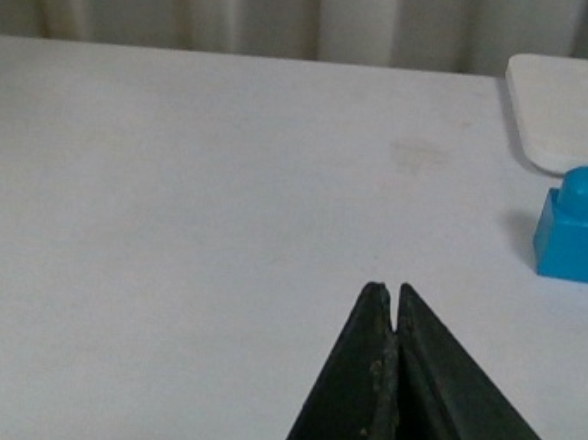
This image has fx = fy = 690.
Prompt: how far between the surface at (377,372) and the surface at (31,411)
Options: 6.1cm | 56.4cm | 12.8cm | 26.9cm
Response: 26.9cm

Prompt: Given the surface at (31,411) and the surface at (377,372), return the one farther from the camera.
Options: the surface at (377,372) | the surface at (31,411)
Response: the surface at (31,411)

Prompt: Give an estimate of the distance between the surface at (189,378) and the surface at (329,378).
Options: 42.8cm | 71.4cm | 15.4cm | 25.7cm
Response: 25.7cm

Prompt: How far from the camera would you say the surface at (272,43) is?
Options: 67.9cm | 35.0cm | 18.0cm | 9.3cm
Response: 67.9cm

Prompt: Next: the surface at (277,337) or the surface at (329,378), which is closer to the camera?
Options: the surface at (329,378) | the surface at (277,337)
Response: the surface at (329,378)

